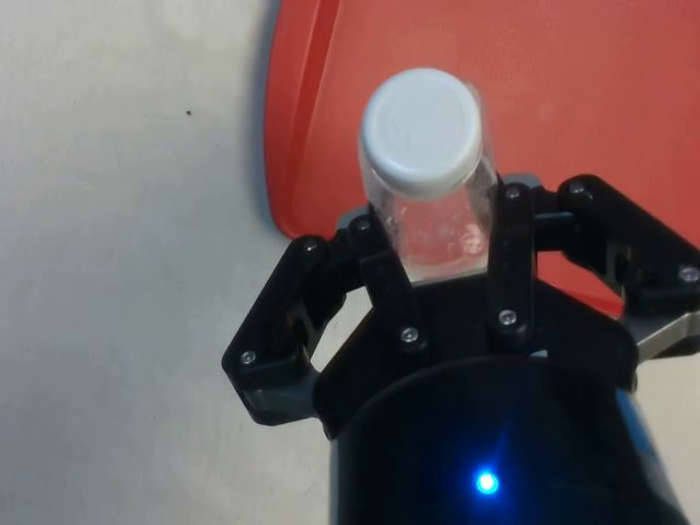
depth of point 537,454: 11 cm
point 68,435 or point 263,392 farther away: point 68,435
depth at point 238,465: 48 cm
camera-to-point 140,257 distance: 44 cm
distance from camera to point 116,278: 44 cm
